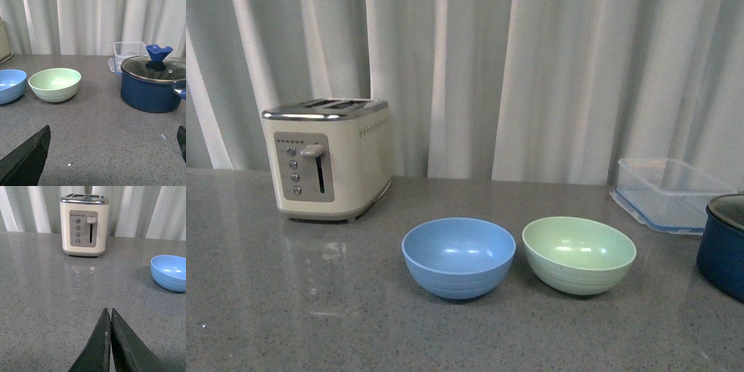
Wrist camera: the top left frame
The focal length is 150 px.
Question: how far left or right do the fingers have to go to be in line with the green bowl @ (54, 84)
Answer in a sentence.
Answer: Measured sideways from the fingers, the position of the green bowl @ (54, 84) is 13.9 cm to the left.

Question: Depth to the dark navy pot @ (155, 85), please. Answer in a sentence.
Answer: The distance between the lens and the dark navy pot @ (155, 85) is 32.2 cm.

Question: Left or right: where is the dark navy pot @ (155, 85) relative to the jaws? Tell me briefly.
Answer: The dark navy pot @ (155, 85) lies to the gripper's right.

